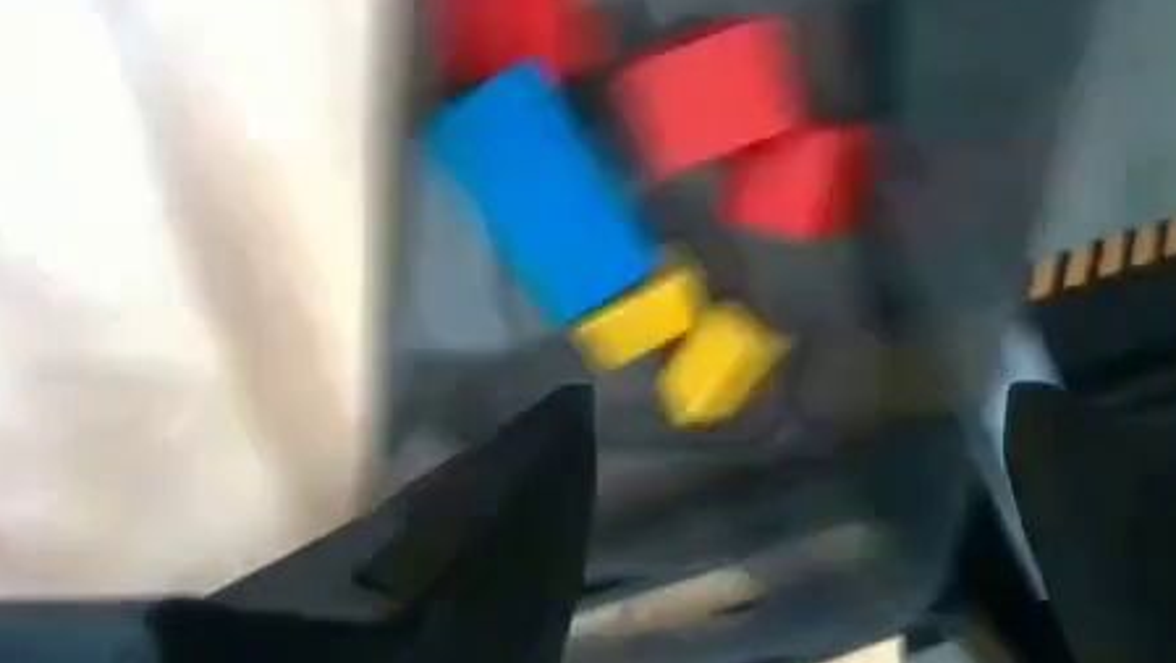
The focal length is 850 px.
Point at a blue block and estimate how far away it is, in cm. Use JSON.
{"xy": [506, 142], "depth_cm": 21.5}
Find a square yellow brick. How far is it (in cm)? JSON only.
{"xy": [734, 349], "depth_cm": 25.3}
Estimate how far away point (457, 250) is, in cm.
23.6
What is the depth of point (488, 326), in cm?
24.7
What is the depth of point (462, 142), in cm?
21.6
